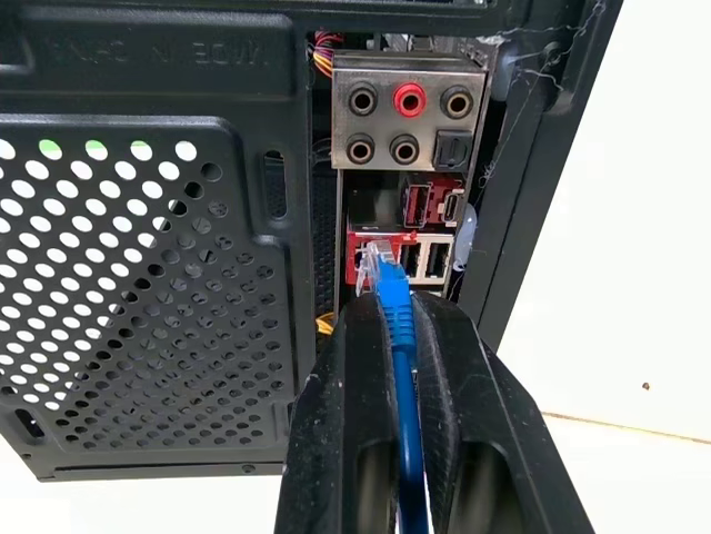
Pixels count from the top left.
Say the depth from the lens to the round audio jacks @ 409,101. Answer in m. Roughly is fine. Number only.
0.11
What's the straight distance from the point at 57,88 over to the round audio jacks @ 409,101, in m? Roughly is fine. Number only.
0.08
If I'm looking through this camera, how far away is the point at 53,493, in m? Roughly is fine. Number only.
0.19
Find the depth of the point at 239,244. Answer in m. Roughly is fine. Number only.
0.13
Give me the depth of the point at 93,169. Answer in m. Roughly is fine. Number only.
0.11
